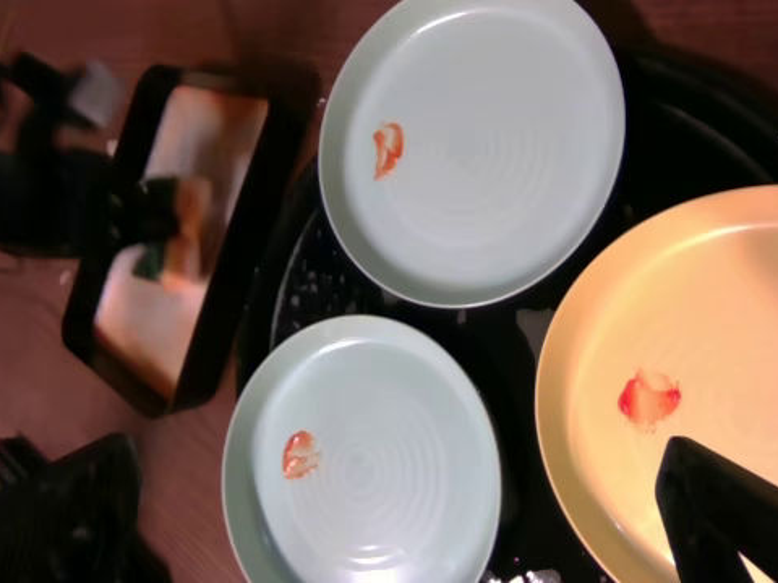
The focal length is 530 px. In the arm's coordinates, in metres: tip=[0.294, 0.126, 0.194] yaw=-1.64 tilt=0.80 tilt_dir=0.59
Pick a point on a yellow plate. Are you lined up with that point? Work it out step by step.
Yellow plate: at (754, 308)
Where the gripper would land, going straight down: (606, 418)
Offset right in the image ≈ 0.065 m
Offset up in the image ≈ 0.049 m
Image right, in the arm's axes = (cos(yaw), sin(yaw)) = (cos(-1.64), sin(-1.64)) = (-0.069, -0.998)
Image up, in the arm's axes = (-sin(yaw), cos(yaw)) = (0.998, -0.069)
Move = offset right × image right + offset up × image up = 0.065 × (-0.069, -0.998) + 0.049 × (0.998, -0.069) = (0.044, -0.068) m
New position = tip + move = (0.294, 0.126) + (0.044, -0.068) = (0.338, 0.058) m
Length of the move = √(0.044² + (-0.068)²) = 0.081 m
Lined up (within 0.02 m)? 0.081 ≥ 0.02, so no
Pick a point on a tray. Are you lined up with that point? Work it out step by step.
Tray: at (519, 332)
Where the gripper would land, going straight down: (606, 418)
Offset right in the image ≈ -0.044 m
Offset up in the image ≈ 0.045 m
Image right, in the arm's axes = (cos(yaw), sin(yaw)) = (cos(-1.64), sin(-1.64)) = (-0.069, -0.998)
Image up, in the arm's axes = (-sin(yaw), cos(yaw)) = (0.998, -0.069)
Move = offset right × image right + offset up × image up = -0.044 × (-0.069, -0.998) + 0.045 × (0.998, -0.069) = (0.048, 0.041) m
New position = tip + move = (0.294, 0.126) + (0.048, 0.041) = (0.342, 0.167) m
Length of the move = √(0.048² + 0.041²) = 0.063 m
Lined up (within 0.02 m)? 0.063 ≥ 0.02, so no
